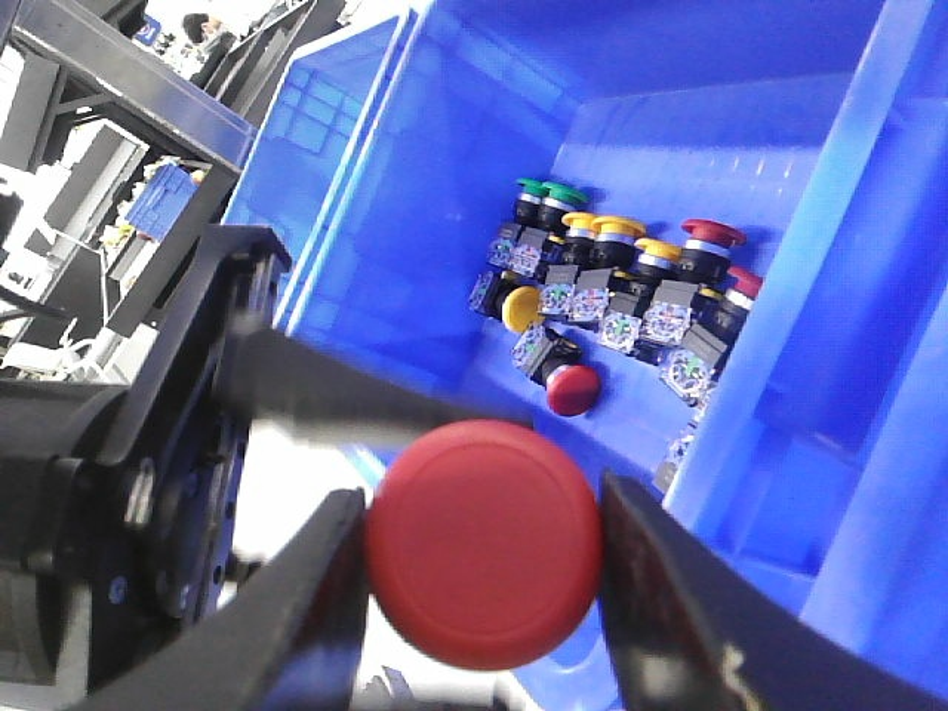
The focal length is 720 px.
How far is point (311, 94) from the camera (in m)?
0.886
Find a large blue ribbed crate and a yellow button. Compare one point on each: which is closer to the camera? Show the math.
Large blue ribbed crate: pixel (788, 122), depth ≈ 40.5 cm
Yellow button: pixel (519, 311), depth ≈ 52.7 cm
Compare the depths: 40.5 < 52.7
Answer: large blue ribbed crate
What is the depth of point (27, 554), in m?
0.132
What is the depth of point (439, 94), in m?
0.552
